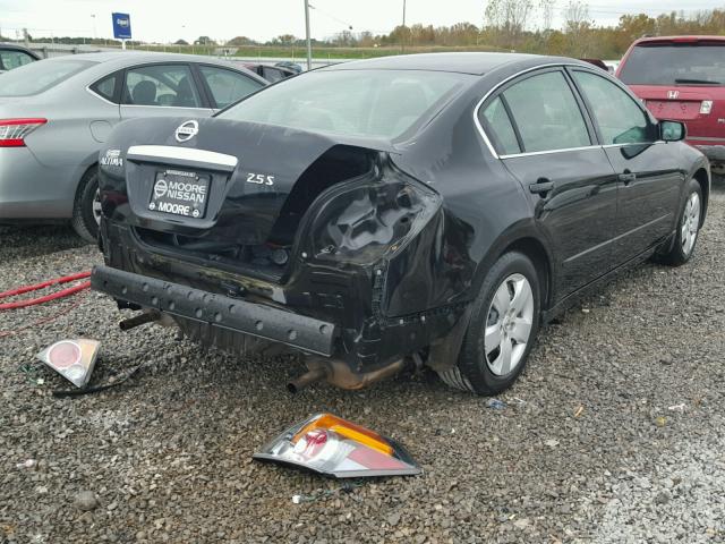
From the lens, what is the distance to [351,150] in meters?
2.59

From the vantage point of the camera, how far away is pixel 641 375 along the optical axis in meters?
3.62

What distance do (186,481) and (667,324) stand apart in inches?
121

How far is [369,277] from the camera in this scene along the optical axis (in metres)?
2.52

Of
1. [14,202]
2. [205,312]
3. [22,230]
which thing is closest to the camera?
[205,312]

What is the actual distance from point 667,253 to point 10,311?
4.67 m

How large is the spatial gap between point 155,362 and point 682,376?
2705mm

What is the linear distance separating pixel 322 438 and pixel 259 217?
0.90 meters

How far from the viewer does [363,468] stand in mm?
2666

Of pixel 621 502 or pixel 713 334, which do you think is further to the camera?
pixel 713 334

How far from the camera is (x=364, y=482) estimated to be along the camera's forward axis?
2664 mm

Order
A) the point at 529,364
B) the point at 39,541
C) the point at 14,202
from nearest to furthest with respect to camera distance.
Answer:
the point at 39,541 → the point at 529,364 → the point at 14,202

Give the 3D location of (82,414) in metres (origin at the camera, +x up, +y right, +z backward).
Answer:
(-0.63, -1.24, -3.13)

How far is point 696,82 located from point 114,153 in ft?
24.1

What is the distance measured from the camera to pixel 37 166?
529cm

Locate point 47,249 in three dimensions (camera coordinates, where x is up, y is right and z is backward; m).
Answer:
(0.18, -2.63, -5.90)

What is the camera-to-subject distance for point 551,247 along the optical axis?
136 inches

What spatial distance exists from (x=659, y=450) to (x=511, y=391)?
729 mm

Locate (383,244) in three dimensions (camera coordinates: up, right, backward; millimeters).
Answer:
(99, 75, -2535)

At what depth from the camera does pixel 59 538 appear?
7.73ft

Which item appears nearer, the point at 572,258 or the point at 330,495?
the point at 330,495

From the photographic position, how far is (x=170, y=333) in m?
3.99

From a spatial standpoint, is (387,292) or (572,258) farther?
(572,258)
